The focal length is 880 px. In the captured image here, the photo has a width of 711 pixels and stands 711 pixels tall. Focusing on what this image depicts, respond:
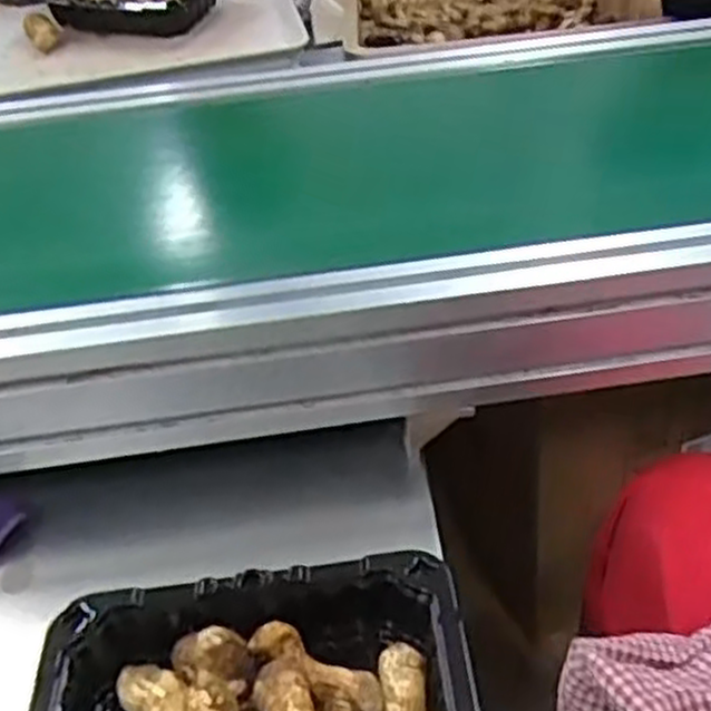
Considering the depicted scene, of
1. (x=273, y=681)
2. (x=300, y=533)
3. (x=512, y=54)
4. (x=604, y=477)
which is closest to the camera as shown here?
(x=273, y=681)

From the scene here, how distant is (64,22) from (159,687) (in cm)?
64.5

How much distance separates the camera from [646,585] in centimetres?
48.9

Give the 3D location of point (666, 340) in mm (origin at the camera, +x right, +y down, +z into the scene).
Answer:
(175, -9, 481)

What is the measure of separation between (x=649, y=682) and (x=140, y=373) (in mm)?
289

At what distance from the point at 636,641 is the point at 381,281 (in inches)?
8.34

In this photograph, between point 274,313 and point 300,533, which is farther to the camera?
point 300,533

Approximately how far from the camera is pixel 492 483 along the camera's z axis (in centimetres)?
94.3

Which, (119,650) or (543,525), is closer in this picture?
(119,650)

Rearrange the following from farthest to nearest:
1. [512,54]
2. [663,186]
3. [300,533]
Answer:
[663,186], [512,54], [300,533]

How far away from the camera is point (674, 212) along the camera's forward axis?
2.664 ft

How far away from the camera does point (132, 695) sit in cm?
40.9

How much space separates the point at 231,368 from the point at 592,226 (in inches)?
18.81

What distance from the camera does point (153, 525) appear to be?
0.53 m

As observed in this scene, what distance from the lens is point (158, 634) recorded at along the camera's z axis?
1.388 ft

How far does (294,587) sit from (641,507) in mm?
210

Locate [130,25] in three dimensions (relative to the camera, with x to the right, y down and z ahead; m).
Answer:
(-0.207, -0.306, 0.808)

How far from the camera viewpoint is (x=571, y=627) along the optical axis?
3.140ft

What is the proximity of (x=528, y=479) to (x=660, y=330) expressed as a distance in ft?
1.61

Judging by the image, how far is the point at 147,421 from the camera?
48.7cm

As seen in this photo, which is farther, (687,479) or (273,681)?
(687,479)

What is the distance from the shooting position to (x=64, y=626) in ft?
1.36

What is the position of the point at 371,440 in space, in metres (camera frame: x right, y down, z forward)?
(0.010, 0.050, 0.524)
